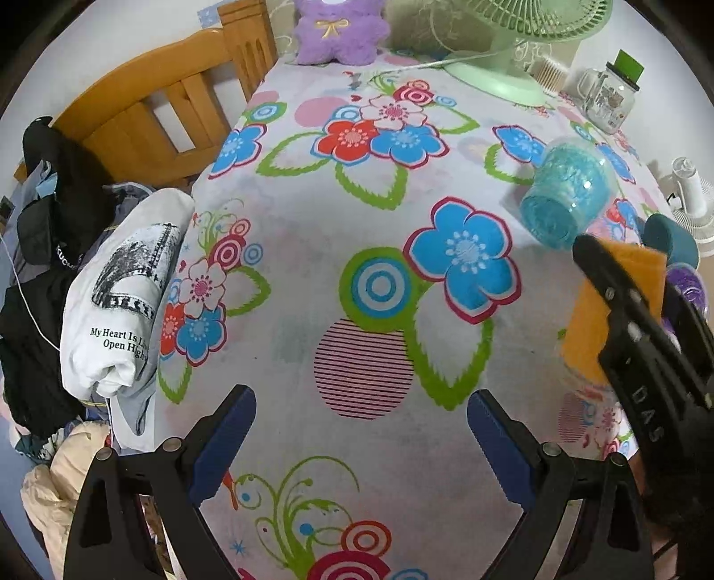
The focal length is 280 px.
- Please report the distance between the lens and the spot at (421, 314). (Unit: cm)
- Looks like 16.4 centimeters.
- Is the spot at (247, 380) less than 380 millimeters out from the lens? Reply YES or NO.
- YES
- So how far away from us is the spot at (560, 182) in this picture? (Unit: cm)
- That's 13.6 centimeters.
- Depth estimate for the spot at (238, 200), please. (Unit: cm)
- Estimated at 19.6 centimeters.
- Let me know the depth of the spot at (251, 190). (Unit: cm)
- Approximately 19.9 centimeters.
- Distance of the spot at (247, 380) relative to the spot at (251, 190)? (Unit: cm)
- Best guess: 15.0 centimeters.
